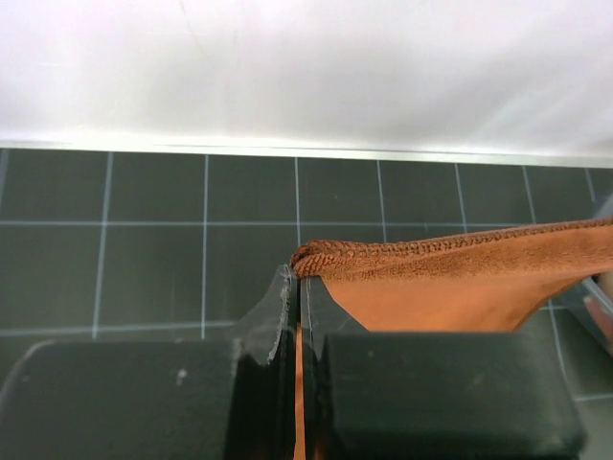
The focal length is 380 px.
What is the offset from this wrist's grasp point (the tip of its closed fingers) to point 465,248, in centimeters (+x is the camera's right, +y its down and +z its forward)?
(7.2, -1.1, 1.3)

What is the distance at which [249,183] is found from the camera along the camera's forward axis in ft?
1.439

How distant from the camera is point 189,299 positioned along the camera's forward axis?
0.394 meters

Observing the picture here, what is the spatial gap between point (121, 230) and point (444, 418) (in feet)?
1.396

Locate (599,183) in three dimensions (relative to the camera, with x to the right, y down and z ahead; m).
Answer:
(0.418, -0.070, 0.533)

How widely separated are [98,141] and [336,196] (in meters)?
0.277

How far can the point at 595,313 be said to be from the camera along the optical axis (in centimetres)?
41.7

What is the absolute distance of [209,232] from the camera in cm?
41.6

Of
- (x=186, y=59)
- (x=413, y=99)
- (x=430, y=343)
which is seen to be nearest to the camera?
(x=430, y=343)

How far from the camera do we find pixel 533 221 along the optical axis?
49.6 cm

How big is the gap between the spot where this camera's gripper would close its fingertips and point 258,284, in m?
0.269

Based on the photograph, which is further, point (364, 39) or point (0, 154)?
point (0, 154)

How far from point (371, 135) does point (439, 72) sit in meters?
0.116

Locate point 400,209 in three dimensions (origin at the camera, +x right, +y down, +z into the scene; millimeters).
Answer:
(115, -28, 465)

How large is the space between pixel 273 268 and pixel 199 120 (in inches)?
6.94

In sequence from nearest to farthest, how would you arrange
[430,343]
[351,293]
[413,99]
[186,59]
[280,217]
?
[430,343], [351,293], [186,59], [413,99], [280,217]

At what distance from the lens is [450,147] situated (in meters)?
0.488

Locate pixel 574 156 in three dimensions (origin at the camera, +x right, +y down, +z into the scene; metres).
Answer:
(0.384, -0.109, 0.536)

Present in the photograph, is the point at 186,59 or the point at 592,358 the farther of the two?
the point at 592,358

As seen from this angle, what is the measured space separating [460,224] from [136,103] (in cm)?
39.3

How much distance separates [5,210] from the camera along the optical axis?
1.260ft

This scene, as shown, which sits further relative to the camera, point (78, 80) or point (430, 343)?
point (78, 80)

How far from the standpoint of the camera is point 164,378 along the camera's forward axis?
0.032 meters

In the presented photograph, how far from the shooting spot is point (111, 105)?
35.9cm

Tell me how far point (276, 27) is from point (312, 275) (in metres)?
0.226

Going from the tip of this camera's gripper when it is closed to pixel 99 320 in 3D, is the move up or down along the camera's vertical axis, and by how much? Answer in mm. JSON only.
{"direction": "down", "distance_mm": 70}

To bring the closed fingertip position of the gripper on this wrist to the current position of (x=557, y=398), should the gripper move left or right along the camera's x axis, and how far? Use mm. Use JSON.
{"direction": "right", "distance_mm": 24}
